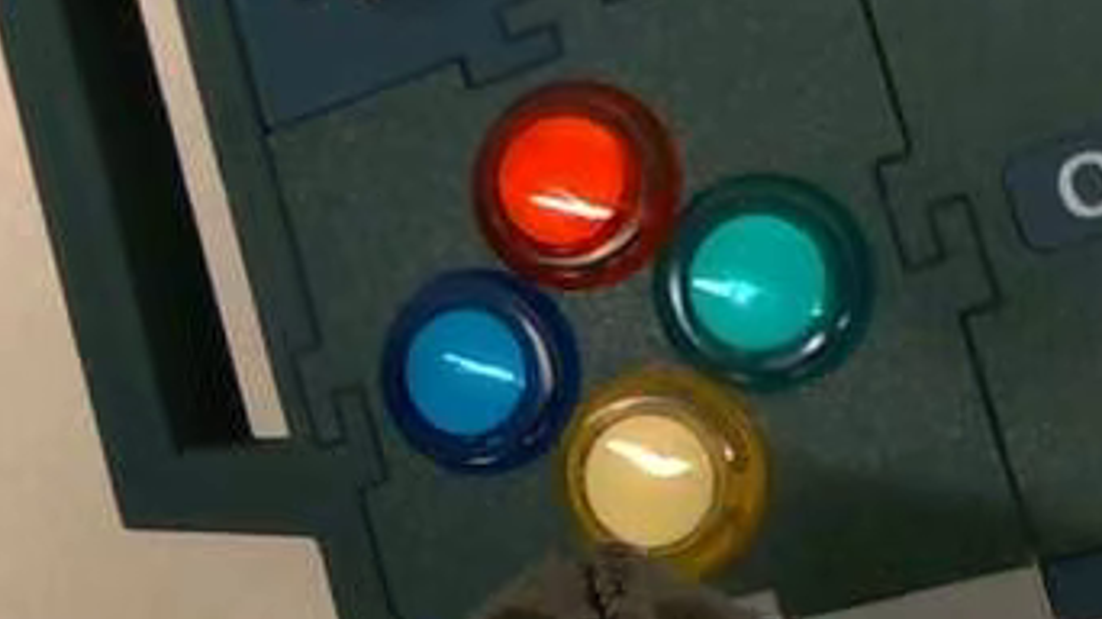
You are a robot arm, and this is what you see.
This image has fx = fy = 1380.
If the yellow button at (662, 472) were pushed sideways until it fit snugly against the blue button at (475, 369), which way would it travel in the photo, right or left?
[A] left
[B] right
A
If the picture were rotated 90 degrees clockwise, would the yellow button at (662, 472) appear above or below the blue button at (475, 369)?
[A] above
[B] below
B
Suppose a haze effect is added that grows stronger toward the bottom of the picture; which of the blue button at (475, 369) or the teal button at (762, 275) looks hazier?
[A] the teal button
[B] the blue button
B
